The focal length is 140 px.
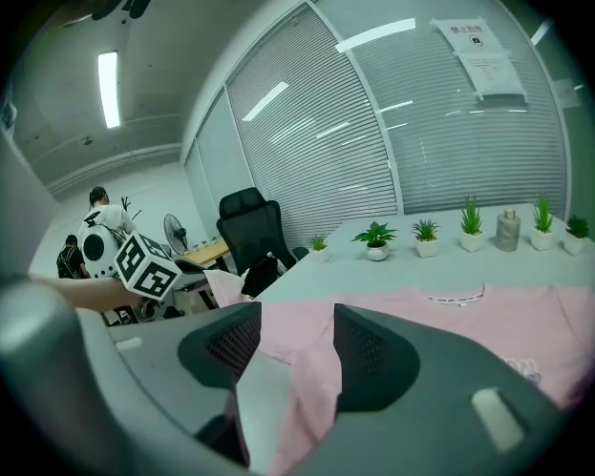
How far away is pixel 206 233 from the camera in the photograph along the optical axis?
2831mm

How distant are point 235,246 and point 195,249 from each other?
3.197ft

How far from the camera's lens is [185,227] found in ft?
8.414

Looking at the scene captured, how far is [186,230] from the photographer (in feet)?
8.452

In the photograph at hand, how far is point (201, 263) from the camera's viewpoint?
3.323ft

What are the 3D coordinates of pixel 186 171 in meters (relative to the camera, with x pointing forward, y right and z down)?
(2.427, -2.331, -1.396)

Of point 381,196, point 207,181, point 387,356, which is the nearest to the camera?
point 387,356

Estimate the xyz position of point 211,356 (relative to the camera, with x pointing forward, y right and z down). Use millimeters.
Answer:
(48, -38, 53)

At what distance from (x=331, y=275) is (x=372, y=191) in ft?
1.927

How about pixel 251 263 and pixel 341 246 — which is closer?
pixel 341 246

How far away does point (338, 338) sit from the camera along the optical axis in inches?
3.38

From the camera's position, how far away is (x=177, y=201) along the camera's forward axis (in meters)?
2.452

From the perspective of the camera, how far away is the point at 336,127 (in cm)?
67.2

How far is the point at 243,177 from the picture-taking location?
1339 millimetres

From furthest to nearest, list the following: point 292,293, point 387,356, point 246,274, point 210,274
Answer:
point 246,274
point 292,293
point 210,274
point 387,356

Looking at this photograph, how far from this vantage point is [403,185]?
614 mm

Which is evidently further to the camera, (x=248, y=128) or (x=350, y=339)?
(x=248, y=128)

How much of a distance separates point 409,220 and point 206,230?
327.4 cm

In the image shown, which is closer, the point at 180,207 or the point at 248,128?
the point at 248,128

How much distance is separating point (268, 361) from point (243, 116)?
1.586 meters

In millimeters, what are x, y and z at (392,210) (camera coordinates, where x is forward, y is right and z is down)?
(692, 511, -148)

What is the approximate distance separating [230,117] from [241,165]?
524 mm

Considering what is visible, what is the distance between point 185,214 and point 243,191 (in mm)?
2493
